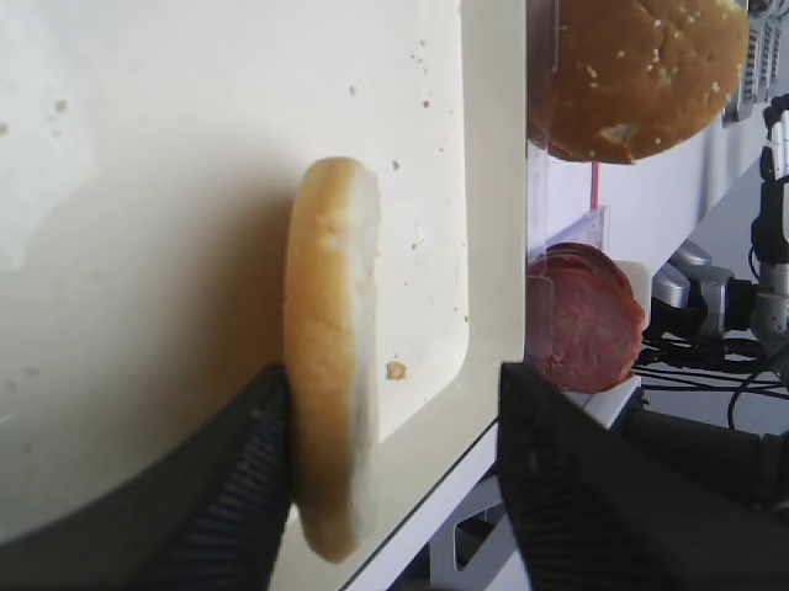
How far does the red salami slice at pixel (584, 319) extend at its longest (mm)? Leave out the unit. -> 70
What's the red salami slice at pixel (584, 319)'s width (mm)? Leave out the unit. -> 49
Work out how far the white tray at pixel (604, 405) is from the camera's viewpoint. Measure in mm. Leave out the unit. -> 448
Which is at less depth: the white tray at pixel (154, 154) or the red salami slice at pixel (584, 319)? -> white tray
